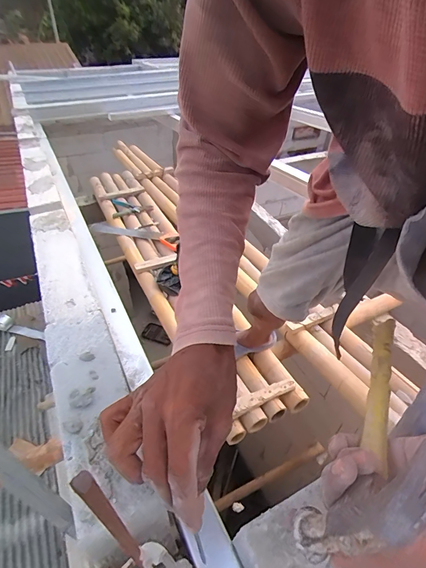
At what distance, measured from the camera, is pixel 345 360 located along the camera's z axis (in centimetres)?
117.1

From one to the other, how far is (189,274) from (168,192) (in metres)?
1.825

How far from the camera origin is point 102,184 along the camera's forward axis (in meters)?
2.076

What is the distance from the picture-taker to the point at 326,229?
43.3 cm

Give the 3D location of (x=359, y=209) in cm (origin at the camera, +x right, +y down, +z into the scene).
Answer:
(13.9, -7.0, 32.1)

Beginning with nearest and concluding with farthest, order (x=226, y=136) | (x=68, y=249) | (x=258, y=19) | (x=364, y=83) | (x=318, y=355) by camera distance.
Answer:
(x=364, y=83) < (x=258, y=19) < (x=226, y=136) < (x=68, y=249) < (x=318, y=355)

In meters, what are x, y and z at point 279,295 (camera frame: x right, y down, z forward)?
(0.111, 0.019, 0.564)

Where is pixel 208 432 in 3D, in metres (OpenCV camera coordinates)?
(-0.003, 0.119, 0.272)

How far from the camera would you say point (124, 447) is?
0.266 metres

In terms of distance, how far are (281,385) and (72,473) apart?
2.747 feet

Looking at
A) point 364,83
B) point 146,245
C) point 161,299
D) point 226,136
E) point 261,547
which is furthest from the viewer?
point 146,245

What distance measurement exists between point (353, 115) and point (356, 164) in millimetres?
33

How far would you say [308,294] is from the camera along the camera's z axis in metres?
0.524

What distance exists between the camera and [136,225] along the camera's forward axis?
1752mm

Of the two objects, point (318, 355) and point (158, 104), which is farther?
point (158, 104)

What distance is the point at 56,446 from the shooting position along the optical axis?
103.7 cm

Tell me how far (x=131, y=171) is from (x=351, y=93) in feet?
7.079

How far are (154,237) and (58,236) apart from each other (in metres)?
1.015

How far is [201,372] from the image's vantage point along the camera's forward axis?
28.3cm

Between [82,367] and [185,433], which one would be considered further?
[82,367]

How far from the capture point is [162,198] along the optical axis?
2023mm

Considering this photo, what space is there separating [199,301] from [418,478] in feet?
0.687

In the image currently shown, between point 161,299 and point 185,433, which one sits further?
point 161,299
